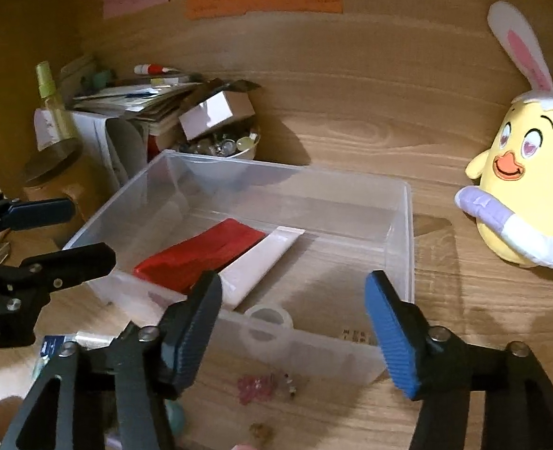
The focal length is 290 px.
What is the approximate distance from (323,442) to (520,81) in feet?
1.341

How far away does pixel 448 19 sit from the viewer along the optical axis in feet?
0.708

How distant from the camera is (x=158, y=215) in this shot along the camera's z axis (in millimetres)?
303

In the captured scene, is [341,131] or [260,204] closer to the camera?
[260,204]

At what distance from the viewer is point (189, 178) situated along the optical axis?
31.4 centimetres

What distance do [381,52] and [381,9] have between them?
0.052m

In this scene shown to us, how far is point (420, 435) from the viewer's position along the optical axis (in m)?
0.043

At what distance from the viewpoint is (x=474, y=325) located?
0.201 metres

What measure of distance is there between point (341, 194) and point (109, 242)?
0.727 ft

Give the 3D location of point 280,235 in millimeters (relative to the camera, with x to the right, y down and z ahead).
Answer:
(4, 11, 291)

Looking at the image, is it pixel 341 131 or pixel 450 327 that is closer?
pixel 450 327

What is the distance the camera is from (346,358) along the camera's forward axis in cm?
15.2

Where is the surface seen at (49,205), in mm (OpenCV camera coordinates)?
(-162, -10, 161)

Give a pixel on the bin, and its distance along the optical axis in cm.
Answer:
[405,231], 19.7 cm

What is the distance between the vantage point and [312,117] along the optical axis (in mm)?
358

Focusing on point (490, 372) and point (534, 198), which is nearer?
point (490, 372)

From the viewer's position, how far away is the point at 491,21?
0.188 m

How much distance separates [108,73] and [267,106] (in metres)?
0.298
